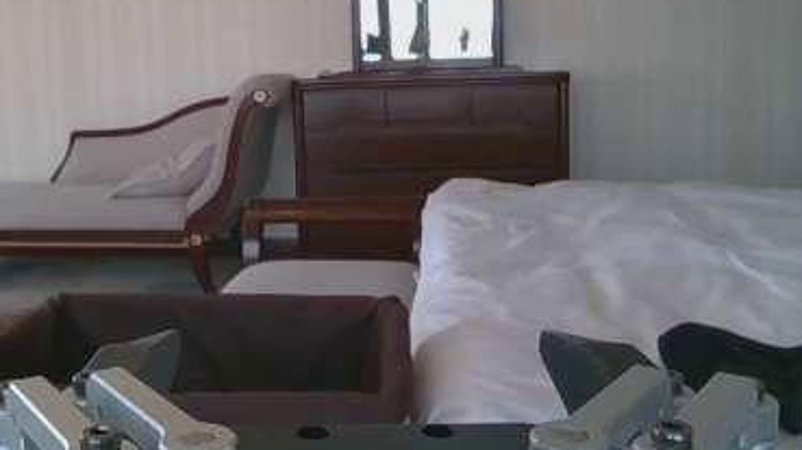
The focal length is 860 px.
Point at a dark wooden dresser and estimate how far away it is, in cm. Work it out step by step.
Location: (379, 131)
Edges: (296, 135), (568, 129)
Size in pixels = √((568 - 296)² + (135 - 129)²) = 272 px
Physical size ≈ 106.4 cm
Depth = focal length × physical size / size in pixels = 860 × 106.4 / 272 = 336.4 cm
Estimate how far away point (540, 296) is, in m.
1.050
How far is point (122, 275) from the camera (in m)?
3.522
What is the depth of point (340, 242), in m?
3.464
